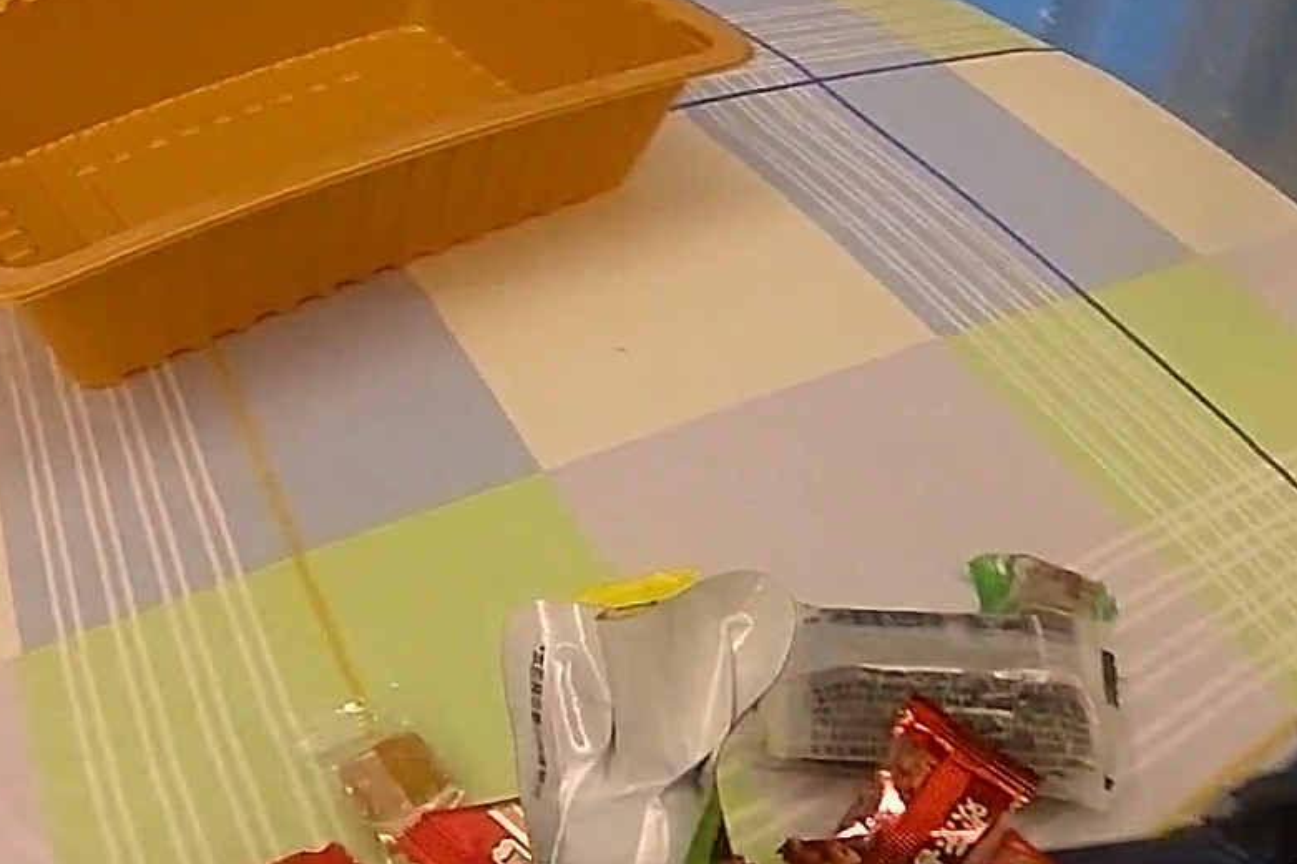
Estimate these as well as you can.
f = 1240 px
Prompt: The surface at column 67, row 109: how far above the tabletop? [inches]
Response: 0.8 inches

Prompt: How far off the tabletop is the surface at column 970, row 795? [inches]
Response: 0.8 inches

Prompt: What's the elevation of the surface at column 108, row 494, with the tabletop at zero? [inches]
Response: 0.0 inches

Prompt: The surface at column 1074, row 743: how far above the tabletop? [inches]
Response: 0.7 inches

